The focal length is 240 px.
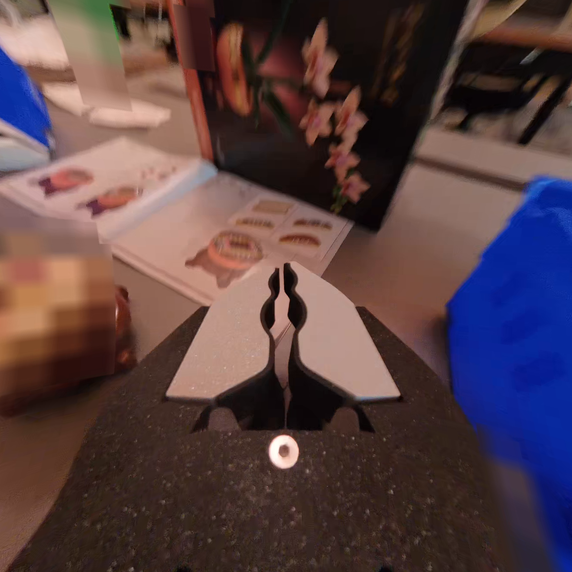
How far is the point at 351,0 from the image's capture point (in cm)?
15.9

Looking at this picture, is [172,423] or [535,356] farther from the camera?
[535,356]

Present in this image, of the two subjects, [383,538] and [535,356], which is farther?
[535,356]

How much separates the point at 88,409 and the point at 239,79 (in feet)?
0.988

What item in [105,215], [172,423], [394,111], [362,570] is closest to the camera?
[362,570]

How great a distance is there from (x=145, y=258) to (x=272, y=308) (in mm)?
181

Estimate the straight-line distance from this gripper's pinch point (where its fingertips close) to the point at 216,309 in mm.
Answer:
60

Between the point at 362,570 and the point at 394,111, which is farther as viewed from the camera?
the point at 394,111

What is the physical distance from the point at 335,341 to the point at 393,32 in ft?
0.684

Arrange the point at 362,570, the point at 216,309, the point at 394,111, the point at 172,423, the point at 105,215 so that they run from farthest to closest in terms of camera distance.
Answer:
the point at 105,215 > the point at 394,111 > the point at 216,309 > the point at 172,423 > the point at 362,570

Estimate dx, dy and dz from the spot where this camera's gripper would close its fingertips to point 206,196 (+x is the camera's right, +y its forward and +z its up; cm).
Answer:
(-9.5, 15.0, 9.9)

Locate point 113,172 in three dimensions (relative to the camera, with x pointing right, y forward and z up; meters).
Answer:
(-0.229, 0.319, 0.151)

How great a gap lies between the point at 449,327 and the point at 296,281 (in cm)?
14.2

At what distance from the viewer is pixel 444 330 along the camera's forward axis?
191 mm

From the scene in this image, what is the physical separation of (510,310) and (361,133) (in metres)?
0.174

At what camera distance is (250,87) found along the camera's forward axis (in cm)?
23.4

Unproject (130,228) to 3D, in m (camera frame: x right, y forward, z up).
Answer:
(-0.162, 0.250, 0.060)

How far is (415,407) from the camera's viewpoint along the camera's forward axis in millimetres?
61

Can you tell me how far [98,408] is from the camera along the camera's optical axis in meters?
0.147

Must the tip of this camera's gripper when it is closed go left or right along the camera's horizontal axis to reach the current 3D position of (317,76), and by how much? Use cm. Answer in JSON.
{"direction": "right", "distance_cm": 2.7}

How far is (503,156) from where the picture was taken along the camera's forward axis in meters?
0.404

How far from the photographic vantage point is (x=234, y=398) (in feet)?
0.213

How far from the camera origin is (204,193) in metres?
0.297

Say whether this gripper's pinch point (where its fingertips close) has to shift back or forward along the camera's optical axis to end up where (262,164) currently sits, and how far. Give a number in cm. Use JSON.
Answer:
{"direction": "forward", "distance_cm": 14.3}

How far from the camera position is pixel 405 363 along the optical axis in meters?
0.072

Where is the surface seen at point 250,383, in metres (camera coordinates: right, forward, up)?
(-0.010, 0.067, -0.027)
